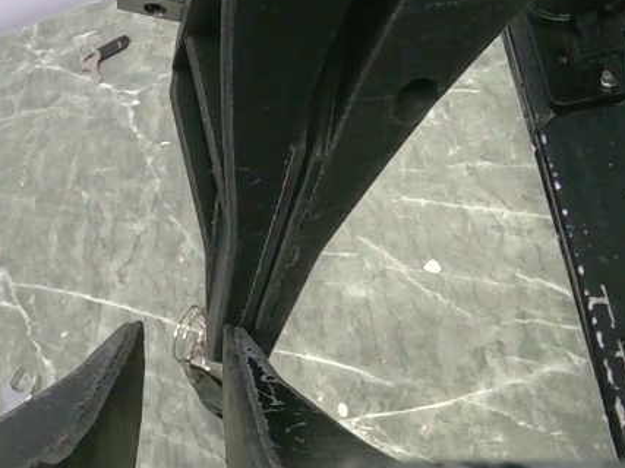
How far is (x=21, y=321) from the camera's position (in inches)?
18.91

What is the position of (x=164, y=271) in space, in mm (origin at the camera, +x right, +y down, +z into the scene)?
(-112, 28, 468)

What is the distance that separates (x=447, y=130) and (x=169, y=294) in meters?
0.230

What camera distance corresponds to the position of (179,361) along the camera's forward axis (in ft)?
1.385

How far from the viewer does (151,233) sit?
493mm

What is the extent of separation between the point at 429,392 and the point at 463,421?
0.024m

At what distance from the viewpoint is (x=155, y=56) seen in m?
0.622

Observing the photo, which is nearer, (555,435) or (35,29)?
(555,435)

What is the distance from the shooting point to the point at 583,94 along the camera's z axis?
442mm

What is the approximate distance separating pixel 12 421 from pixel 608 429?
325 mm

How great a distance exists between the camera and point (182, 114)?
16.4cm

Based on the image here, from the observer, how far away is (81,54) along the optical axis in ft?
2.183

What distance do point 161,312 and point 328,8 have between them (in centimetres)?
37.7

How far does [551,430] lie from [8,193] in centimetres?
49.3

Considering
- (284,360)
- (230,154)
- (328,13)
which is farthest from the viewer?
(284,360)

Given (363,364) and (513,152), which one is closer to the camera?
(363,364)

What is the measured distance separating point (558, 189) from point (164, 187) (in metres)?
0.289

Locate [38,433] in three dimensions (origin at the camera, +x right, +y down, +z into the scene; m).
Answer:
(-0.035, 0.026, 0.077)

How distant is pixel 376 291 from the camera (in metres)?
0.413

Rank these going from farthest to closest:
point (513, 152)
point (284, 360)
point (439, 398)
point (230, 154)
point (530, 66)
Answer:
point (530, 66)
point (513, 152)
point (284, 360)
point (439, 398)
point (230, 154)

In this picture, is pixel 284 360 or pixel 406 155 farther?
pixel 406 155

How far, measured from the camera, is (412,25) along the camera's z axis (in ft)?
0.346

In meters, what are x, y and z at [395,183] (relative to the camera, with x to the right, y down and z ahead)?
(0.056, -0.034, 0.455)
